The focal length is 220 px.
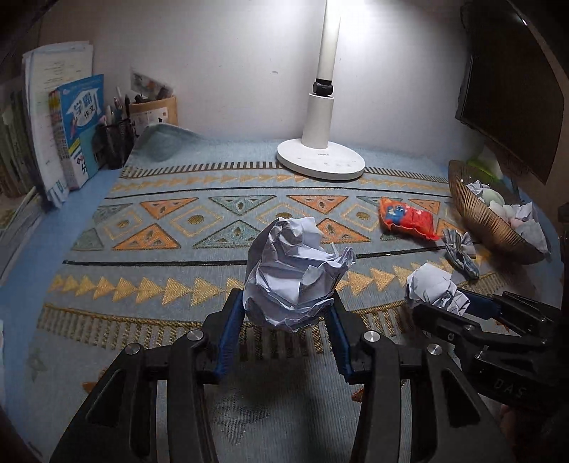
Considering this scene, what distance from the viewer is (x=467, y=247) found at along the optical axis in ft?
0.697

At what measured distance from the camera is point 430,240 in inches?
9.14

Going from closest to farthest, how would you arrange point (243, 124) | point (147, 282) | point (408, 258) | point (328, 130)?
1. point (147, 282)
2. point (408, 258)
3. point (328, 130)
4. point (243, 124)

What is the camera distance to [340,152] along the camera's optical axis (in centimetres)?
36.6

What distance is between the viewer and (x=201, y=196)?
0.854 ft

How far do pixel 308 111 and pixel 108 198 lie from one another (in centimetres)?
35.6

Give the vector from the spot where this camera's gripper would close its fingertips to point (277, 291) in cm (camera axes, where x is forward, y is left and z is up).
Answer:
(-4.1, 0.2, 1.2)

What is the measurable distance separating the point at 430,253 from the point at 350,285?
0.408ft

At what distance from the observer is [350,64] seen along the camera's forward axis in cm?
31.6

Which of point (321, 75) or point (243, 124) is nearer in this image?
point (321, 75)

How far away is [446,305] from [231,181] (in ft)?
0.933

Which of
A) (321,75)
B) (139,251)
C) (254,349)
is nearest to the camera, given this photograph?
(254,349)

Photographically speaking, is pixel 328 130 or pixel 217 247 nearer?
pixel 217 247

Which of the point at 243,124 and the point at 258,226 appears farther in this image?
the point at 243,124

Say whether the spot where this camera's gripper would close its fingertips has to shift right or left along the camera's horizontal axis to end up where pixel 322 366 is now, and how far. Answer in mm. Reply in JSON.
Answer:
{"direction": "right", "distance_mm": 27}

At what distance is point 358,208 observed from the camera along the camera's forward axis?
0.265 meters

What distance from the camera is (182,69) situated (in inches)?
11.39

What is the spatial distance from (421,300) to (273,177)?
0.809ft

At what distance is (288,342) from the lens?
139 millimetres

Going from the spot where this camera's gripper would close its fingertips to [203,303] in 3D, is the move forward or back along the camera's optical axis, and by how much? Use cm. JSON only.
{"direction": "forward", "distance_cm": 2.5}

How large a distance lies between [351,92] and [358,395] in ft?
1.575

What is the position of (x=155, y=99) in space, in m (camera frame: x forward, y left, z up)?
(0.270, 0.214, 0.234)

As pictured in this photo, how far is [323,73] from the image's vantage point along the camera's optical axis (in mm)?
281

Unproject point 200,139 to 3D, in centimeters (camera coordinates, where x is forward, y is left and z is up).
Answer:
(36.8, 15.6, 18.9)

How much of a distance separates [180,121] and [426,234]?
1.501 feet

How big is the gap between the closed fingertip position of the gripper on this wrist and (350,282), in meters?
0.078

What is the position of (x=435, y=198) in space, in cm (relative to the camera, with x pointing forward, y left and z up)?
(32.0, -27.5, 7.1)
